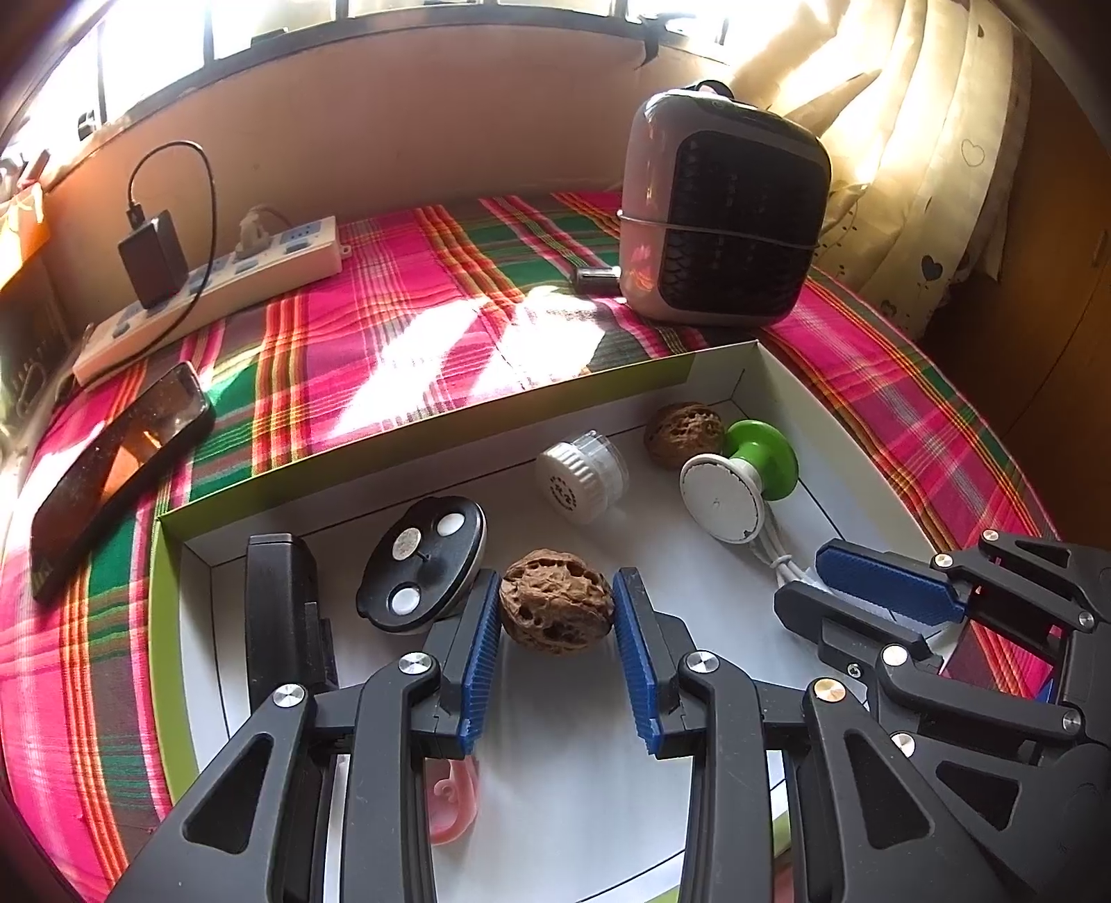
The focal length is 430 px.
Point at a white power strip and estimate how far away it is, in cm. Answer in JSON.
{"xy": [208, 292], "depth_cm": 20.4}
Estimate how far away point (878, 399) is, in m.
0.215
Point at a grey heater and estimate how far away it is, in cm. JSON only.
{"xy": [722, 216], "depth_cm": 16.9}
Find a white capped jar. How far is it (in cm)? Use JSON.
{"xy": [582, 474], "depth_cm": 12.5}
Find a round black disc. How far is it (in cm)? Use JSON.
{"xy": [421, 565], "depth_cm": 11.1}
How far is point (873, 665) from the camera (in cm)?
8.1
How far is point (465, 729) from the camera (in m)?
0.067
